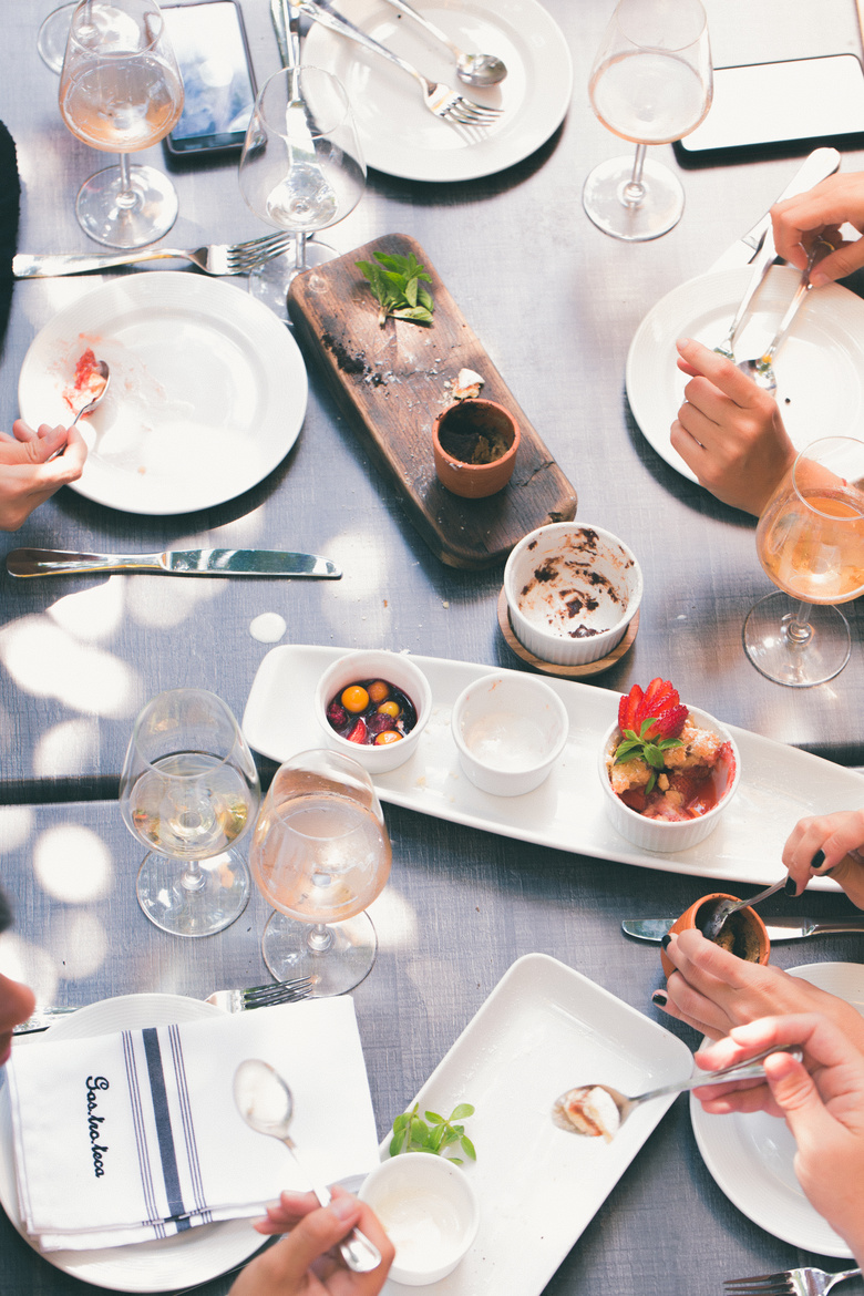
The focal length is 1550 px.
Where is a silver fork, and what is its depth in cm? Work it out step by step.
Pixel: (216, 999)
Endpoints: (14, 1028), (310, 989)
Apparent size = sqrt((310 - 14)^2 + (1028 - 989)^2) = 299 px
True size ≈ 18.1 cm
Depth = focal length * true size / apparent size = 1550 * 18.1 / 299 = 93.8 cm
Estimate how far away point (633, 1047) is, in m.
0.93
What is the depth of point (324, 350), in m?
1.13
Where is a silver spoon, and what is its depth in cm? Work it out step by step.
Pixel: (629, 1104)
Endpoints: (555, 1122), (801, 1052)
Apparent size = sqrt((801 - 555)^2 + (1122 - 1052)^2) = 256 px
True size ≈ 14.9 cm
Depth = focal length * true size / apparent size = 1550 * 14.9 / 256 = 90.2 cm
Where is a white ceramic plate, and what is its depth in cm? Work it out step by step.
Pixel: (171, 390)
Endpoints: (23, 362), (300, 417)
Apparent size = sqrt((300 - 23)^2 + (417 - 362)^2) = 282 px
True size ≈ 20.6 cm
Depth = focal length * true size / apparent size = 1550 * 20.6 / 282 = 113.2 cm
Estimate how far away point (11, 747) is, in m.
1.02
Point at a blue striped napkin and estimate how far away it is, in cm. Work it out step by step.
Pixel: (181, 1122)
Endpoints: (17, 1164), (364, 1076)
Apparent size = sqrt((364 - 17)^2 + (1164 - 1076)^2) = 358 px
True size ≈ 20.6 cm
Depth = focal length * true size / apparent size = 1550 * 20.6 / 358 = 89.2 cm
